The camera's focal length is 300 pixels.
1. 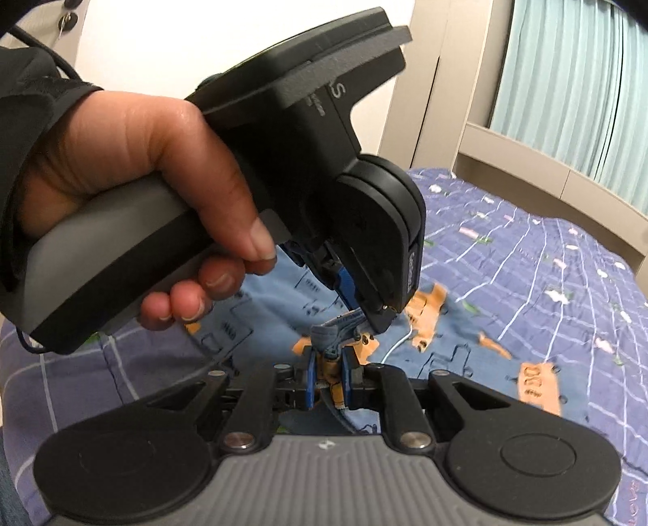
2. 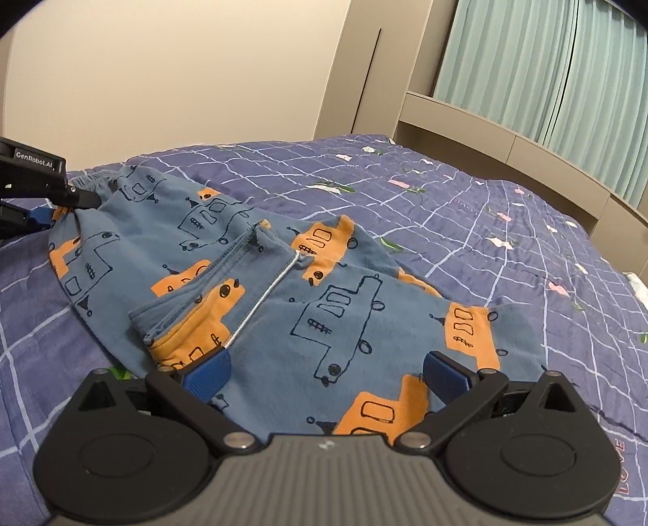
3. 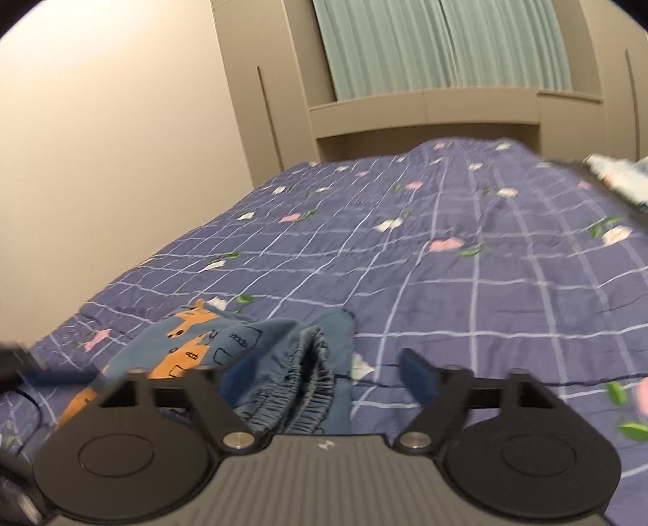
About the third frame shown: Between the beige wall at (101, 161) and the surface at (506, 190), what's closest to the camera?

The surface at (506, 190)

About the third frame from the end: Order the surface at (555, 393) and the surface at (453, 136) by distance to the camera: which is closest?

The surface at (555, 393)

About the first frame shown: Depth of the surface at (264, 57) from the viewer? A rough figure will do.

6cm

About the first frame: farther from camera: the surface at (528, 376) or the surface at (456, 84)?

The surface at (456, 84)

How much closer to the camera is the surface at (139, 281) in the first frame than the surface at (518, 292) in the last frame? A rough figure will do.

13cm

